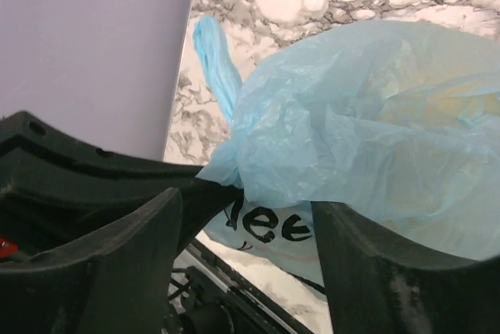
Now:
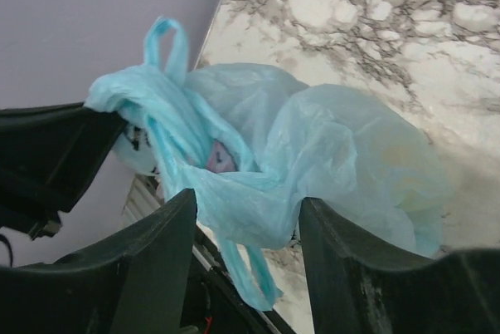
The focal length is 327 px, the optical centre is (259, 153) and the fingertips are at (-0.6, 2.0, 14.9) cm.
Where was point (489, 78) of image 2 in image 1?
[478, 37]
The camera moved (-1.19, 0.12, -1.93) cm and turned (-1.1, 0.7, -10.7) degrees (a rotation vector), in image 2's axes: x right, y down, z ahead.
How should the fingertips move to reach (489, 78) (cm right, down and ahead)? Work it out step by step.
In image 1: (478, 37)
Lens distortion: small
With the camera's turn undone = (478, 37) rotated by (1.1, -0.7, 10.7) degrees = (492, 73)
Disparity in y = 73 - 78 = -5 px, too small to triangulate
Depth ~ 27.3 cm
Right of the camera ~ 19.5 cm
Down from the camera ~ -6.3 cm
From the fingertips = (right, down, depth) - fingertips = (19.5, -6.3, 27.3) - (-0.6, 2.0, 14.9) = (20.1, -8.3, 12.4) cm
Between the fingers? no
